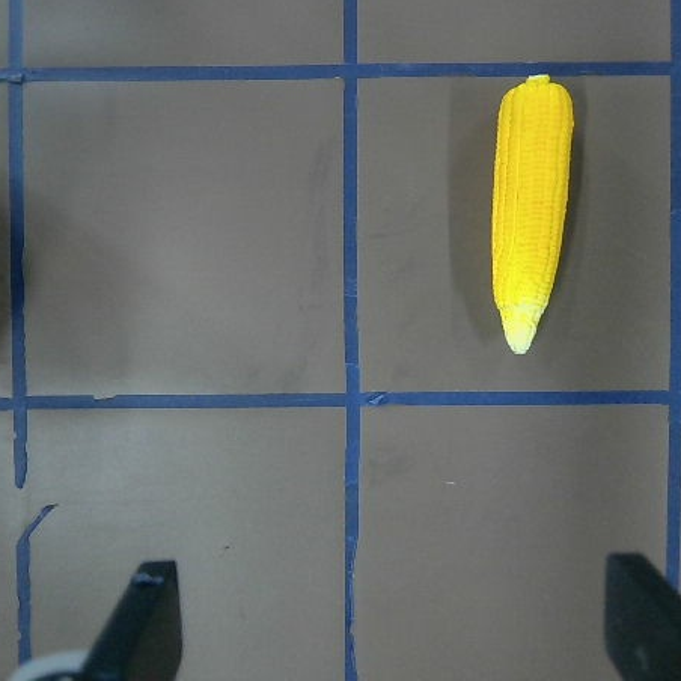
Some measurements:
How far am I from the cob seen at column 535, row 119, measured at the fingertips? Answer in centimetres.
37.4 cm
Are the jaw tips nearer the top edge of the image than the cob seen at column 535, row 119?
no
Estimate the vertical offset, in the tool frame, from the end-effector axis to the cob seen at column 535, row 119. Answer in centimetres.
up: 15.8 cm
